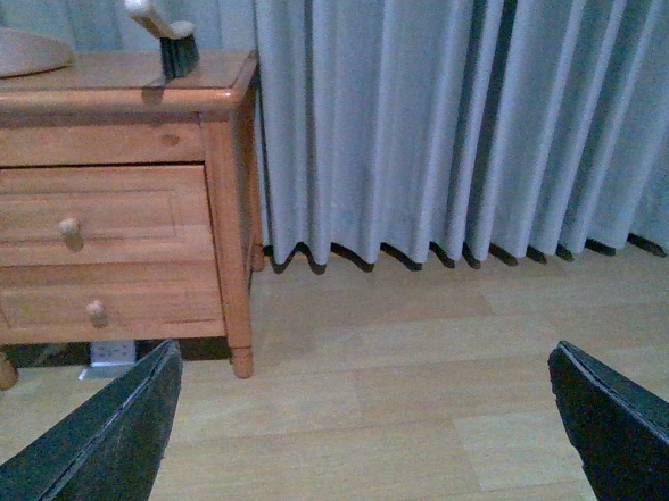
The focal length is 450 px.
Operator: In this image, which is closer: the spot at column 85, row 456 or the spot at column 513, row 303?
Robot: The spot at column 85, row 456.
Operator: Quick sanity check: the spot at column 390, row 291 more than 0.5 m out from the camera?
Robot: Yes.
Operator: Is the spot at column 597, row 373 or is the spot at column 604, row 227 the farther one from the camera?
Robot: The spot at column 604, row 227.
Operator: Is the spot at column 47, row 64 nearer to the point the photo was taken from than the spot at column 665, row 57?
Robot: Yes.
Operator: Kindly provide the distance between the spot at column 597, row 373 and the spot at column 85, row 456.
Robot: About 0.090 m.
